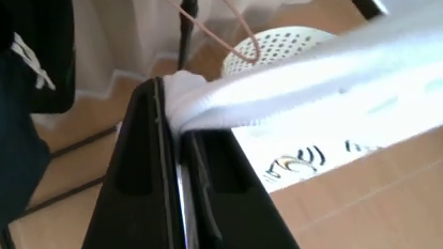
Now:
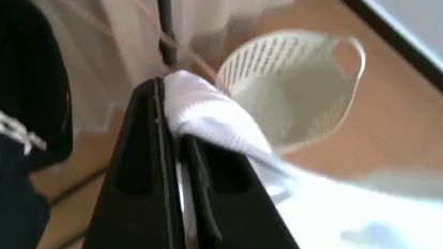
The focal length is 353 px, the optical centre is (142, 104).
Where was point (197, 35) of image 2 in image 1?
[212, 20]
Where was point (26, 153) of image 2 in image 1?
[38, 87]
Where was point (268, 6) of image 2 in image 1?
[285, 1]
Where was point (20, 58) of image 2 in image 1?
out of view
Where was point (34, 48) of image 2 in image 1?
out of view
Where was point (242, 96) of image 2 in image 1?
hidden
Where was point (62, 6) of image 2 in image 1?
out of view
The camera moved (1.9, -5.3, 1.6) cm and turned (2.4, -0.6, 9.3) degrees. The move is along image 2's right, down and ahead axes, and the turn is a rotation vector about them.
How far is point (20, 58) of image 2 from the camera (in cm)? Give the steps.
Same point in image 1: out of view, so can't triangulate
Estimated depth ≈ 60.9 cm
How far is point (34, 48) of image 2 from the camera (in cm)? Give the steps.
Same point in image 1: out of view, so can't triangulate
Estimated depth ≈ 62.6 cm
